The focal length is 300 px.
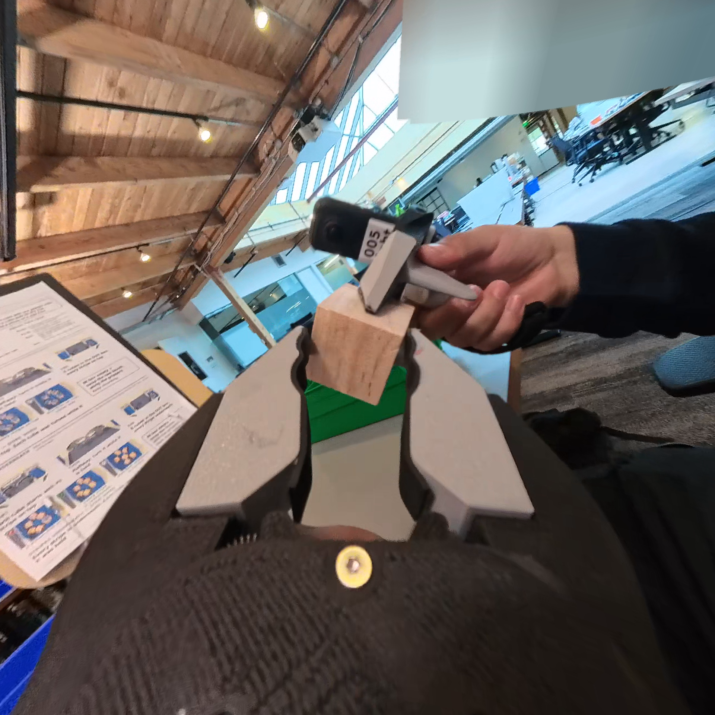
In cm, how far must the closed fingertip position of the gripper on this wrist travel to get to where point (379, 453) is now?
28.4

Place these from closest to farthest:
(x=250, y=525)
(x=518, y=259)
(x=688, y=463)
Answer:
(x=250, y=525) → (x=518, y=259) → (x=688, y=463)

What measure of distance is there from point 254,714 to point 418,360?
0.293ft

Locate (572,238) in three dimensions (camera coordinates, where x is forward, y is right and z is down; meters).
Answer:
(0.228, 0.163, -0.090)

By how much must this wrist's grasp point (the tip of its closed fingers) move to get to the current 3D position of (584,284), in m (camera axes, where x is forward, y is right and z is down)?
(0.076, 0.174, -0.041)

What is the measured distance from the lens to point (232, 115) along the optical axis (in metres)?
3.675

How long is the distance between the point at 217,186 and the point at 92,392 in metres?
5.319

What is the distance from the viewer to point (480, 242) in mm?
208

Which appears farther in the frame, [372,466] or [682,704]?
[372,466]

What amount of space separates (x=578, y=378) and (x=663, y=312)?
143.0 centimetres

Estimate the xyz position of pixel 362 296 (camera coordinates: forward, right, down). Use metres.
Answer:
(0.143, 0.002, -0.029)

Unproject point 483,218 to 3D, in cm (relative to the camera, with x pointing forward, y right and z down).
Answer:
(329.3, 138.0, -153.1)

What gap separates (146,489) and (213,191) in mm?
5879

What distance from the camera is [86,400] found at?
498 mm

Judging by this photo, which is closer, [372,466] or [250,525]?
[250,525]

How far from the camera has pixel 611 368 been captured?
133.1 centimetres

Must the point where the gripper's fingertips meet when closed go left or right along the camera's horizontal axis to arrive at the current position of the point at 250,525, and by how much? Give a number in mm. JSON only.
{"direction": "left", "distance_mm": 23}

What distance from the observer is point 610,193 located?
148.56 inches

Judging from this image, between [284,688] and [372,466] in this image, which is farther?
[372,466]

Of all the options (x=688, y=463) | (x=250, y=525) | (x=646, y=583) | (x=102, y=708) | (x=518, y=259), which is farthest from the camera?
(x=688, y=463)

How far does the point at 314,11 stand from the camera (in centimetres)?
313.8

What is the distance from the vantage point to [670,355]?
0.335 meters

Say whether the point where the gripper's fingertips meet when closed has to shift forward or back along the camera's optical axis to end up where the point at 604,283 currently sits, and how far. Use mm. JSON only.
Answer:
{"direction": "forward", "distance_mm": 76}

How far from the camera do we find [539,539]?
0.188 feet

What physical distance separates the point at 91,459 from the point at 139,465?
0.210 ft

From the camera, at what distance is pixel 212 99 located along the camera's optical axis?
10.751 feet

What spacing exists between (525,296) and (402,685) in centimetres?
24.0
